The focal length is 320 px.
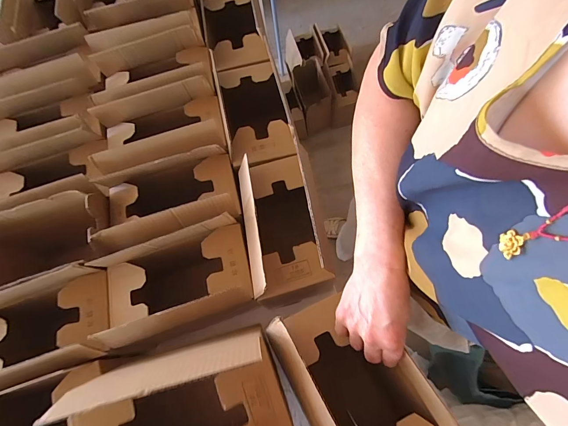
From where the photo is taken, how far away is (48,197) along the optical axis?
20.76 inches

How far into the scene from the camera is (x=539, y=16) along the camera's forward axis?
0.169 m

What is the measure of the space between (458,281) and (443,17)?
0.676 ft

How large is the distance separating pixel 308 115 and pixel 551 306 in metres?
1.357

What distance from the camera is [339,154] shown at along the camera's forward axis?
155.8cm

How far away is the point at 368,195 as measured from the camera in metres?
0.365

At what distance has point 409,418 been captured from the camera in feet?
1.218

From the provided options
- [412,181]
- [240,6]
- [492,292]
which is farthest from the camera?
[240,6]

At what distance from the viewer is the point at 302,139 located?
5.305 ft

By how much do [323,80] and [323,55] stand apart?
0.115 meters

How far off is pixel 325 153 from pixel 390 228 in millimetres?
1246

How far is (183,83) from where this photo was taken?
59.2 centimetres

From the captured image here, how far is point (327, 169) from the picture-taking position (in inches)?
60.39

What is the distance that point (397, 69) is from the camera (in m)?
0.315

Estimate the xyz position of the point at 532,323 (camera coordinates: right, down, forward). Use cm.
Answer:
(16.2, 7.2, 20.9)

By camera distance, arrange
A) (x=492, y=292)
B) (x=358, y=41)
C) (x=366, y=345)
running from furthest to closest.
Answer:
(x=358, y=41), (x=366, y=345), (x=492, y=292)

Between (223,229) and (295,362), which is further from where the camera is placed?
(223,229)

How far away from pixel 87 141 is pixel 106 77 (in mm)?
186

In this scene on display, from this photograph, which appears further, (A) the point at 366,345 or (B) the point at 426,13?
(A) the point at 366,345

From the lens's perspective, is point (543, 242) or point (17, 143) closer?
point (543, 242)

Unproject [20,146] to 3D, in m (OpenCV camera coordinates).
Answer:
(-0.476, -0.120, 0.578)

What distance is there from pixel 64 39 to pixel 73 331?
2.110 feet

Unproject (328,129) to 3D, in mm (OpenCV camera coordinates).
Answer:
(225, -422, 1617)
